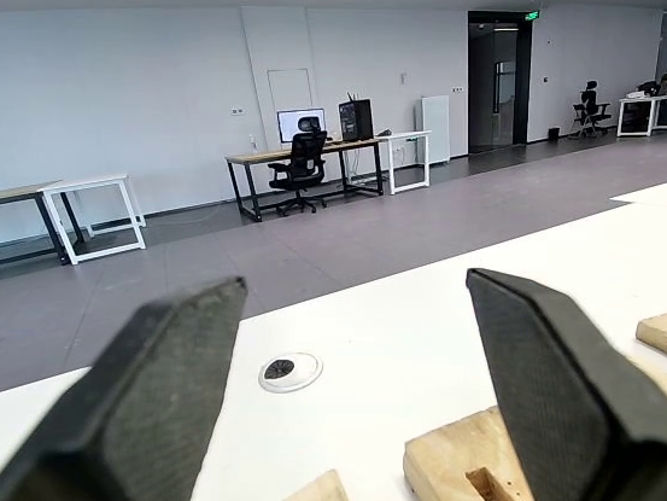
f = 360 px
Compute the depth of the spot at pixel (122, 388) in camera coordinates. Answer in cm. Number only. 5.4
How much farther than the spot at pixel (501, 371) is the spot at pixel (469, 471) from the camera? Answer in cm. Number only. 11.8
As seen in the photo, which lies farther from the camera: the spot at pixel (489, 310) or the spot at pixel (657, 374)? spot at pixel (657, 374)
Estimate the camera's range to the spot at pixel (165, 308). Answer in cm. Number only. 6.7
